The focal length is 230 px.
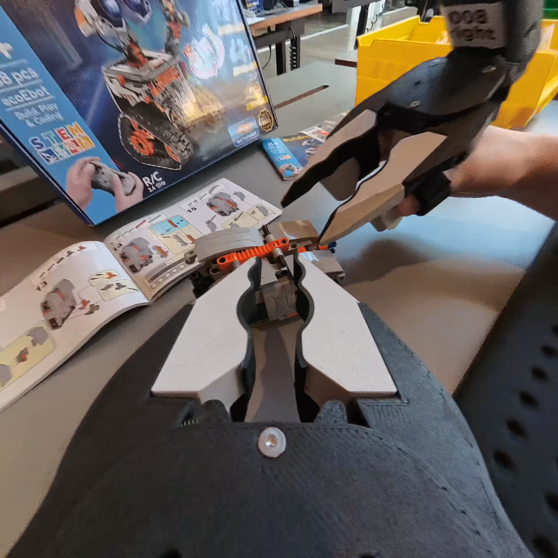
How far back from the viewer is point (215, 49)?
1.006 ft

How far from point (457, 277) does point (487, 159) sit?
0.333 ft

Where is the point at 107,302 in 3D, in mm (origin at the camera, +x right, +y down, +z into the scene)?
(-157, 22, 214)

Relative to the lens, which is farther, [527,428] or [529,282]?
[529,282]

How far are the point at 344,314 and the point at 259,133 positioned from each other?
38.4 cm

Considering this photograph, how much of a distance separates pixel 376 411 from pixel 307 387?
2.1 centimetres

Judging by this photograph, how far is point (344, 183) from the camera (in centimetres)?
22.1

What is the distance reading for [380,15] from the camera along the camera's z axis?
3.628 meters

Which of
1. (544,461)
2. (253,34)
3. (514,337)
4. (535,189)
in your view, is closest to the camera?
(544,461)

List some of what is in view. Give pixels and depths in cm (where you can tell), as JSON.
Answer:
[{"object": "orange toothed beam", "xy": [253, 253]}, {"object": "grey table", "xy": [423, 286], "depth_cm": 22.1}, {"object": "small grey brick model", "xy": [229, 244], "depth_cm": 17.6}, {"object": "big blue kit box", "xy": [136, 90], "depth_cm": 26.6}, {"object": "open instruction booklet", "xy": [121, 265], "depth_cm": 26.1}]

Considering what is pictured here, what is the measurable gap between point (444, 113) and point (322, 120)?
36.6cm

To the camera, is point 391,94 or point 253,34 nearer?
point 391,94

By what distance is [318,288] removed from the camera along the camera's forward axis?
0.339 ft

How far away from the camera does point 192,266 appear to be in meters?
0.244

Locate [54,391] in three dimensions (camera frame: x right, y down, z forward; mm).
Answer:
(-178, 89, 186)

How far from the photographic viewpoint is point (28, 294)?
237mm

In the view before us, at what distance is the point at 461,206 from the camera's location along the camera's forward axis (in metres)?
0.284

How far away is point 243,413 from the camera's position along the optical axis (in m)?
0.168
